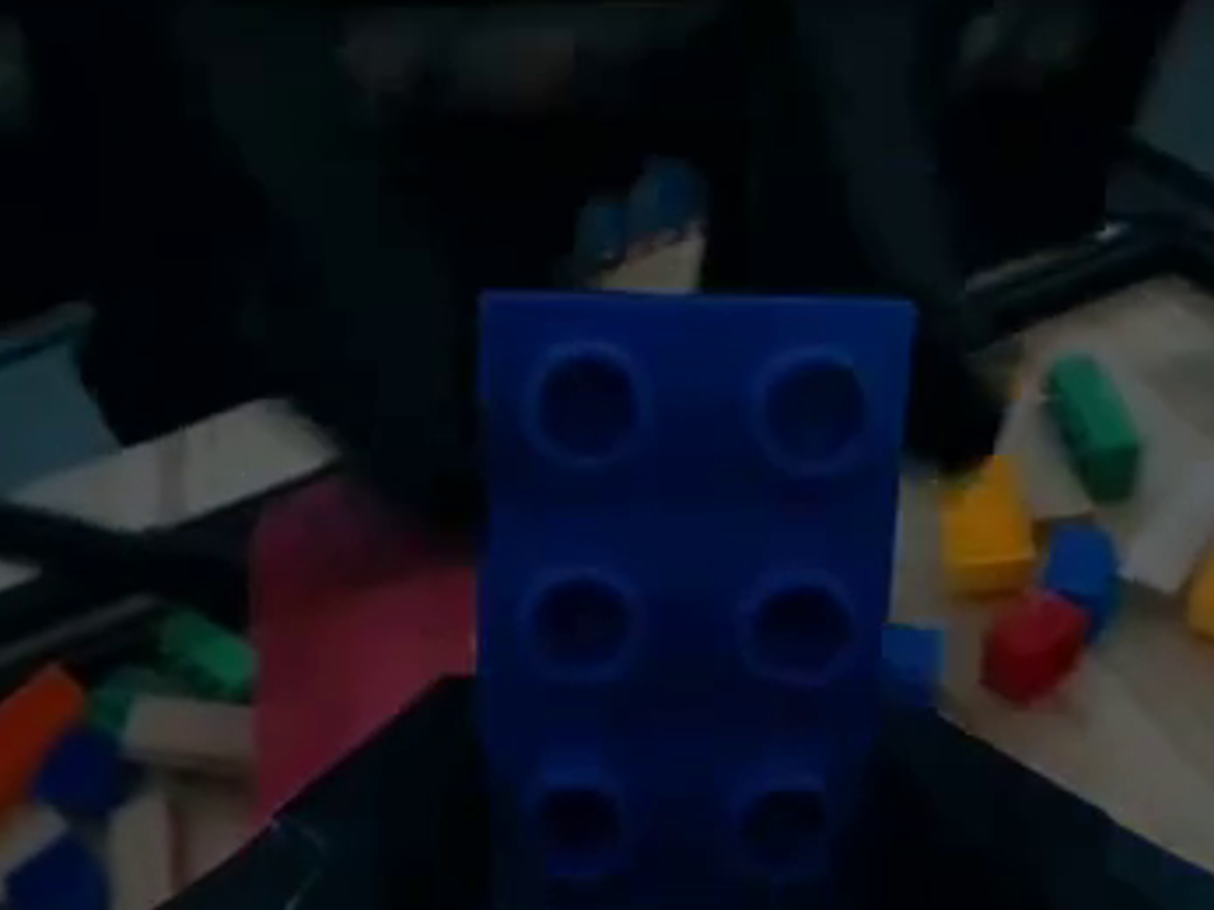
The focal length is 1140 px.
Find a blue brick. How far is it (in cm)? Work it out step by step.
Position in the image: (690, 414)
Endpoints: (481, 674), (880, 682)
Size in pixels = sqrt((880 - 481)**2 + (682 - 674)**2) = 399 px
Real size ~ 3.2 cm
Depth = focal length * real size / size in pixels = 1140 * 3.2 / 399 = 9.1 cm
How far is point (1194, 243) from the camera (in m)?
0.57
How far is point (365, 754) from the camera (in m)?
0.09
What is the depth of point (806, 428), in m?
0.09
